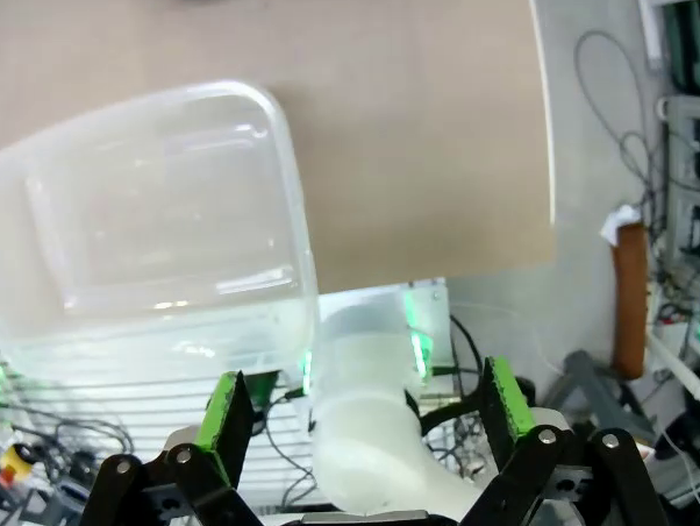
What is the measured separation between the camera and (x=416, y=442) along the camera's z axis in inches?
13.35

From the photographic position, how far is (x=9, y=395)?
0.615m

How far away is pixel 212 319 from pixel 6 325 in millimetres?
308

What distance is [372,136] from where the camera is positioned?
0.339 metres

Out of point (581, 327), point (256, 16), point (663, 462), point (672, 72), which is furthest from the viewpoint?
point (663, 462)

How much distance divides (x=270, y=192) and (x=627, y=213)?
1.380 meters

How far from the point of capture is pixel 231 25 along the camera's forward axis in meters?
0.303

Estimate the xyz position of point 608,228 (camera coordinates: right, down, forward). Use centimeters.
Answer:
(90.5, -12.7, 127.7)

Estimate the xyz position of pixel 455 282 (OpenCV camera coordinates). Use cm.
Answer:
(34.7, 6.2, 135.6)

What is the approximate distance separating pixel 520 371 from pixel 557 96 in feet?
3.303

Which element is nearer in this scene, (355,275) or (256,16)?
(256,16)

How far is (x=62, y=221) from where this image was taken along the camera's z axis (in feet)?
1.187

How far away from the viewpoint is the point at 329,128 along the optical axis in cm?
33.7

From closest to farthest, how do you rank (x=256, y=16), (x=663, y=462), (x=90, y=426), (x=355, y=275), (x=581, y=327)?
(x=256, y=16) < (x=355, y=275) < (x=90, y=426) < (x=581, y=327) < (x=663, y=462)

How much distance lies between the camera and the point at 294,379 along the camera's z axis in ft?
1.815

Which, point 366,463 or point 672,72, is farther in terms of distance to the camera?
point 672,72

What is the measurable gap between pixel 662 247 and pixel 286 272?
1.529 meters

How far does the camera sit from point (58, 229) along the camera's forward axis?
0.365 meters

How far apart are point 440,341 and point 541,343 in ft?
3.631

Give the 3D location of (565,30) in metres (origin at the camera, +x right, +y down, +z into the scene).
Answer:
(0.667, -0.727, 1.046)

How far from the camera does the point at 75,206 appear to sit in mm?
357

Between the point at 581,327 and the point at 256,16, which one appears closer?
the point at 256,16

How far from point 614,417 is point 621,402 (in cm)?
23.9
